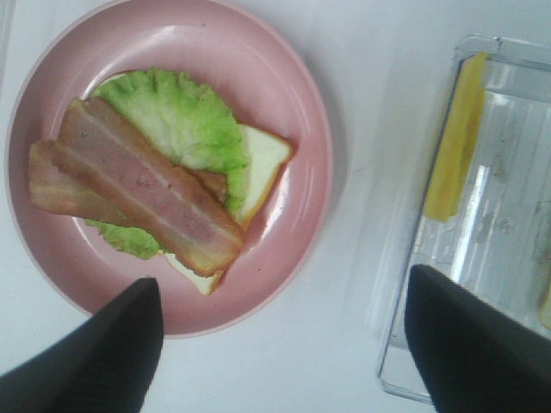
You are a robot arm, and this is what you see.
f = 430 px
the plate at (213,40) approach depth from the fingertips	19.0 cm
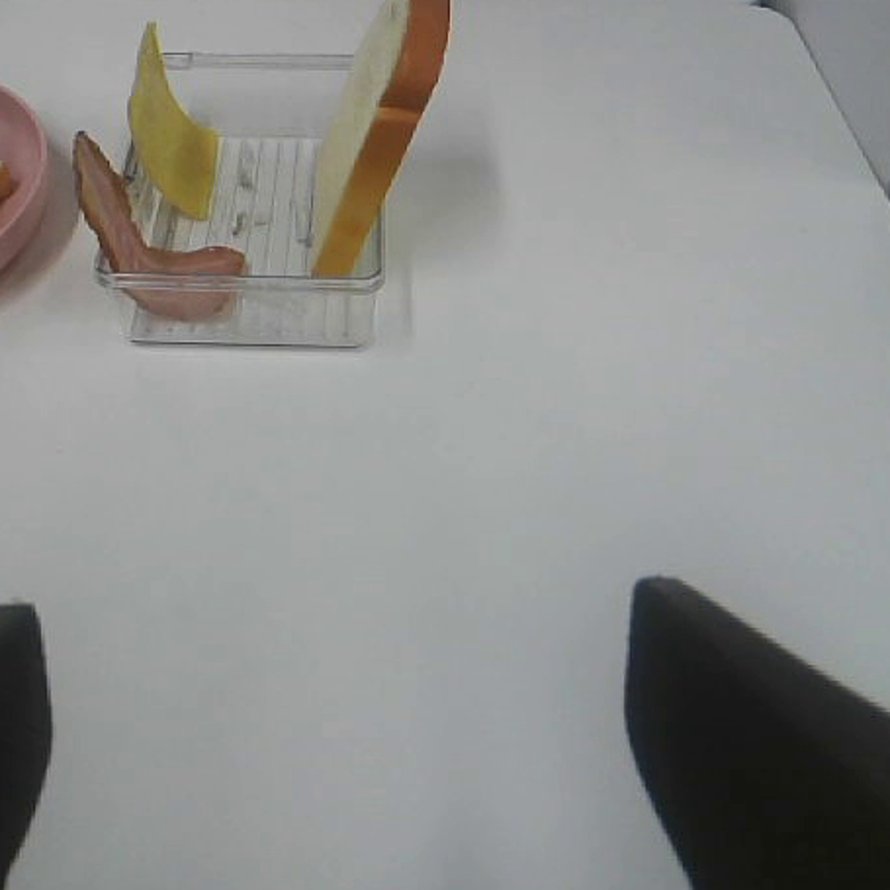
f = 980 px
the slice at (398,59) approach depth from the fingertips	34.3 cm
